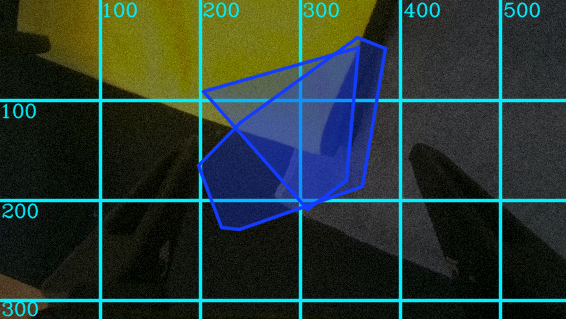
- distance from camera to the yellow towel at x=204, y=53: 22.4cm
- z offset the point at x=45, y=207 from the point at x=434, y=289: 8.6cm
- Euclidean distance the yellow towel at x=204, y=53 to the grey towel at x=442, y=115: 18.4cm
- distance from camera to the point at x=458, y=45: 19.2cm
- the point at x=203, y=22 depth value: 21.9cm
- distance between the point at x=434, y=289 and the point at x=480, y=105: 15.2cm
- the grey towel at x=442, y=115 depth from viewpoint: 20.5cm
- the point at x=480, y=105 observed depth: 19.7cm
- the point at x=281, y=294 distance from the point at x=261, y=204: 9.1cm
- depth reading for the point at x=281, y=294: 27.7cm
